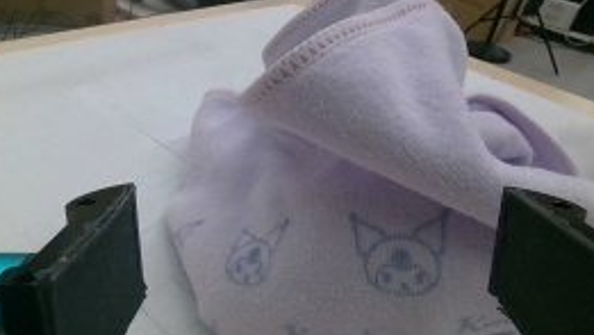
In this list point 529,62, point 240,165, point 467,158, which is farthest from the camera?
point 529,62

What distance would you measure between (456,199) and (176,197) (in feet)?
0.44

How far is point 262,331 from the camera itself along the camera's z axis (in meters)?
0.17

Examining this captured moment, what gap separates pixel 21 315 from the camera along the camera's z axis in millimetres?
62

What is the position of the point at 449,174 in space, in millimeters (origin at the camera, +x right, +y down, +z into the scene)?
(40, 2, 133)

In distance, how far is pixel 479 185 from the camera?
13.4 centimetres

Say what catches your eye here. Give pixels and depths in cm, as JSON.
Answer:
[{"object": "towel", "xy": [378, 192], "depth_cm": 17.5}]

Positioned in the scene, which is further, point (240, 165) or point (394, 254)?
point (240, 165)

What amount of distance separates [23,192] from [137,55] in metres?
0.19

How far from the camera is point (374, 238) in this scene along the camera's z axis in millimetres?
173

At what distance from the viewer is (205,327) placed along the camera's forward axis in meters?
0.19

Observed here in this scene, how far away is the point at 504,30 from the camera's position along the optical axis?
2.76 meters

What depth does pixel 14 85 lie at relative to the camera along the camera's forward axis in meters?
0.32

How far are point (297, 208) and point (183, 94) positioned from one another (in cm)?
19.7

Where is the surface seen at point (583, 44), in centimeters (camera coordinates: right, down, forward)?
(167.0, -71.5, 300.5)

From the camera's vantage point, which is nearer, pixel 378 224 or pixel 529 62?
pixel 378 224

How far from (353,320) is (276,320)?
27 mm

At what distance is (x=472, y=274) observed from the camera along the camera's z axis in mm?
170
